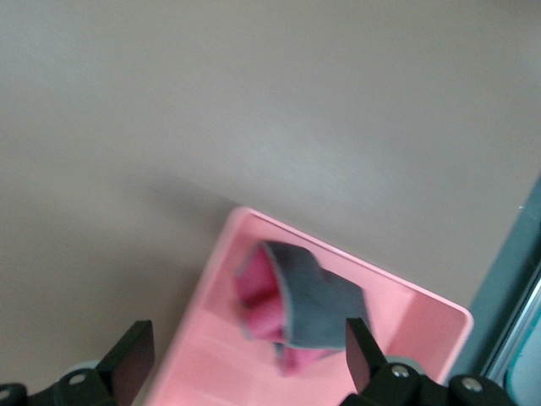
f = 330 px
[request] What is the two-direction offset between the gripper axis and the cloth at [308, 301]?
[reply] right by 5.0 centimeters and down by 6.4 centimeters
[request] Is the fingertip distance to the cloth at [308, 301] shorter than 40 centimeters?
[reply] yes
